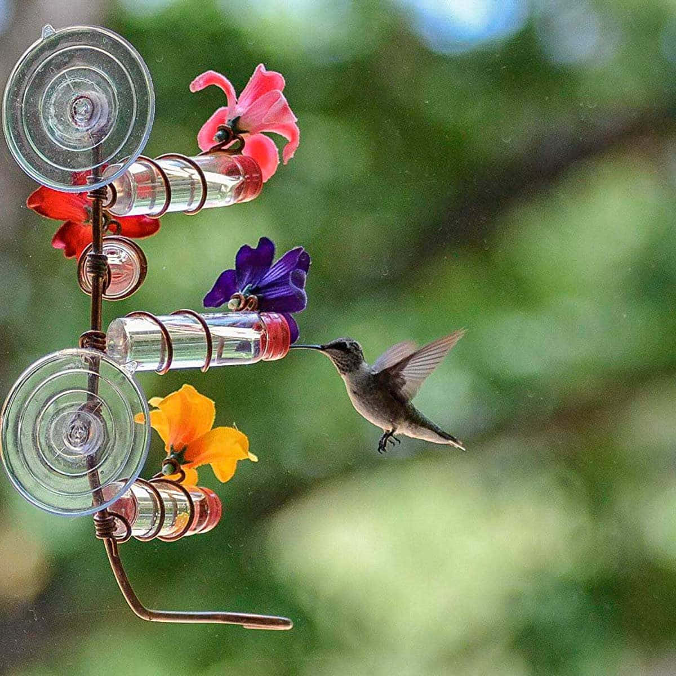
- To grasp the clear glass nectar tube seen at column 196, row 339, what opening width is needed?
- roughly 2.3cm
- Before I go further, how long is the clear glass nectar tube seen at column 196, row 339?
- roughly 7.8cm
